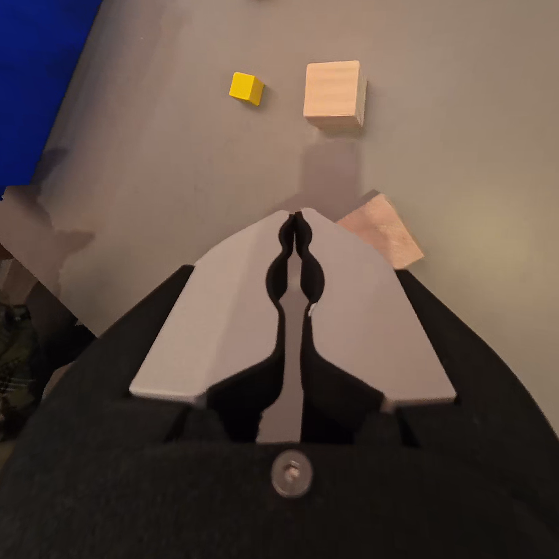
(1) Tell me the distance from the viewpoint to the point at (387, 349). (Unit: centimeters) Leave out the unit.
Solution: 7.4
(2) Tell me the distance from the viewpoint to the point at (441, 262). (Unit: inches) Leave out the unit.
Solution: 10.3
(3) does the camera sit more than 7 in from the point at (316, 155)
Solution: yes
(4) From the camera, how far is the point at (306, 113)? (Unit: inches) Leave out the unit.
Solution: 9.4
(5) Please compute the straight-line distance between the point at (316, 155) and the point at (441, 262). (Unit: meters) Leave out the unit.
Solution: 0.135
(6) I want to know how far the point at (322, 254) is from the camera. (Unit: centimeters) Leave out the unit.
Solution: 10.1
